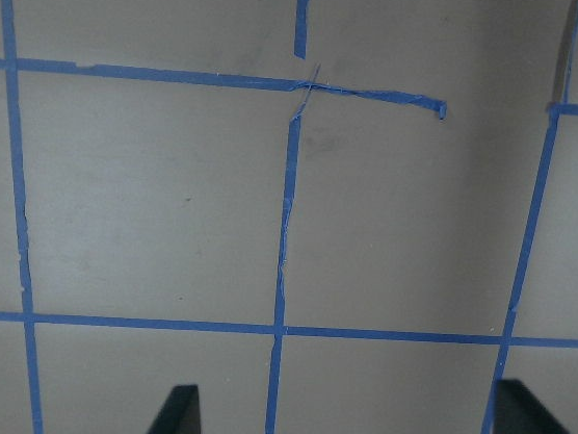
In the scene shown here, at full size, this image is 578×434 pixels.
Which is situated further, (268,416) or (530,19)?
(268,416)

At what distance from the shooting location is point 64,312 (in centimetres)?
48.3

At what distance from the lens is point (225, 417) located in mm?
519

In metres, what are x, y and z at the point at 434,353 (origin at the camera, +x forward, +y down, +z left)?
(0.502, 0.144, -0.153)

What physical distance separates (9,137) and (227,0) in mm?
226

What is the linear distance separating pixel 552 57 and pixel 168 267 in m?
0.403

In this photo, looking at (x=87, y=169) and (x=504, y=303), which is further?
(x=504, y=303)

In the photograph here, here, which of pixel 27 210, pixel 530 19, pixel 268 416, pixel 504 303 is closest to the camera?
pixel 530 19

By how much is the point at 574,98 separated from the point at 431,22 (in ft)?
0.496

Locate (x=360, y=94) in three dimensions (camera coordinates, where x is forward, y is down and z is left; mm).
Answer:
(429, -109, -64)

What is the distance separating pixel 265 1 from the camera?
1.337 feet

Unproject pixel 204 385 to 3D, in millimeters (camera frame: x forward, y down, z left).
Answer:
(507, 176, 88)

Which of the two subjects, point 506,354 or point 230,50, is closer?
point 230,50

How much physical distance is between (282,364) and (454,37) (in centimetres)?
35.6

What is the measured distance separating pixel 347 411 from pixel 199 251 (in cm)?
23.8

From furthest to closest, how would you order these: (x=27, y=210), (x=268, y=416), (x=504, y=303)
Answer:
(x=268, y=416)
(x=504, y=303)
(x=27, y=210)

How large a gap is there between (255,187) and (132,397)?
259 mm

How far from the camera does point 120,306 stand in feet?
1.580

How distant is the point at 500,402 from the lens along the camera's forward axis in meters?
0.138

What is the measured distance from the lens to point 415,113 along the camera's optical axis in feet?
1.426

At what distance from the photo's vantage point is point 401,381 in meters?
0.511

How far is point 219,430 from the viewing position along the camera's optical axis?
523 millimetres

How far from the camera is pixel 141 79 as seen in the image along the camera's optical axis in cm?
42.3
